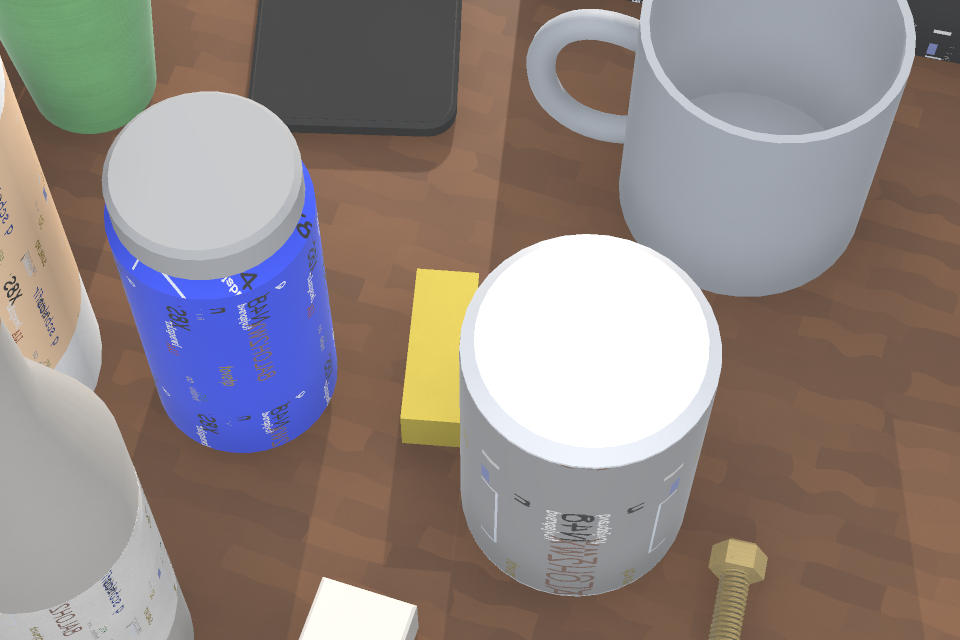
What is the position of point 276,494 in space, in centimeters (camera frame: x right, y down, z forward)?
(-6.7, 5.8, 63.0)

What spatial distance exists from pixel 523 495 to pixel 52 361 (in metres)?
0.162

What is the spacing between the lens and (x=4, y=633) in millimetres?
504

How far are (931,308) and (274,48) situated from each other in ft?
0.839

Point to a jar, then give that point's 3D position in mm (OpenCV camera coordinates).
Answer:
[223, 268], at (-71, -14, 529)

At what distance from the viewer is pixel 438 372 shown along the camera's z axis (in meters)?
0.630

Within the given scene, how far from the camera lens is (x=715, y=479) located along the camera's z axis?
2.078ft

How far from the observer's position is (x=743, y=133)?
22.93 inches

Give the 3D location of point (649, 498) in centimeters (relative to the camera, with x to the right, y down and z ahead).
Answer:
(4.9, 5.2, 55.0)

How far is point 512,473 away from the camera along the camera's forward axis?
541 millimetres

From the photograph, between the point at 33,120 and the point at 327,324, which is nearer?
the point at 327,324

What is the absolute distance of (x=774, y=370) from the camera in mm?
653

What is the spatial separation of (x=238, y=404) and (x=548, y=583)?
0.113 metres

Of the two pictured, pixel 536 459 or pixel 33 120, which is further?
pixel 33 120

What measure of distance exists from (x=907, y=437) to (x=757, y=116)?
134mm

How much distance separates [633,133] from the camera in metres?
0.637

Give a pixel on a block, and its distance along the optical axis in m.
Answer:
[435, 357], 0.633 m

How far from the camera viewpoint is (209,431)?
619 mm

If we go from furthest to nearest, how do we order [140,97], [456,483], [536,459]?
[140,97], [456,483], [536,459]
